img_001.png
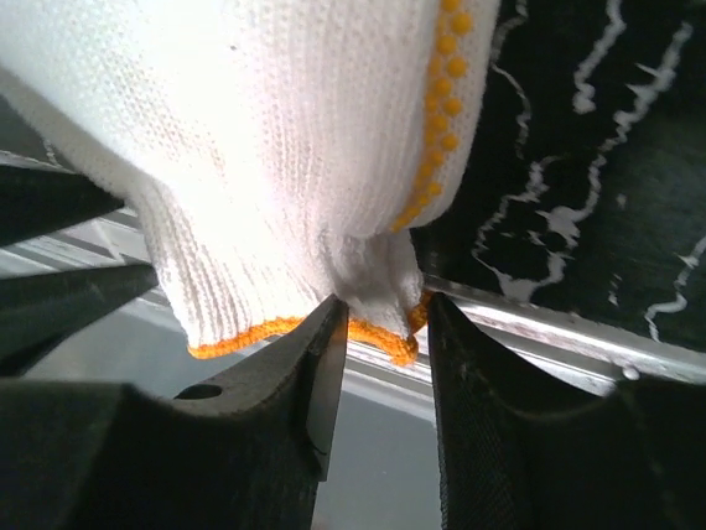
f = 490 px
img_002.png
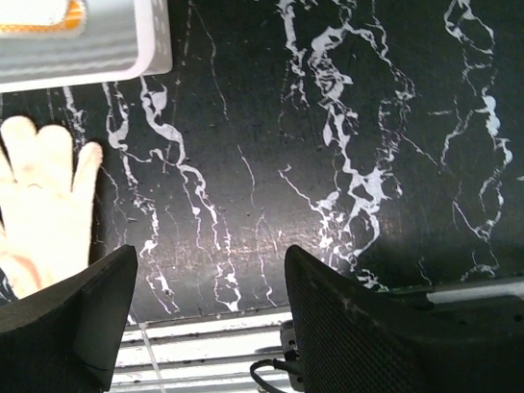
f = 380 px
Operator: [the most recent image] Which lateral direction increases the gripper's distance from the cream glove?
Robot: right
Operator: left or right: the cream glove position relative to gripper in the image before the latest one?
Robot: left
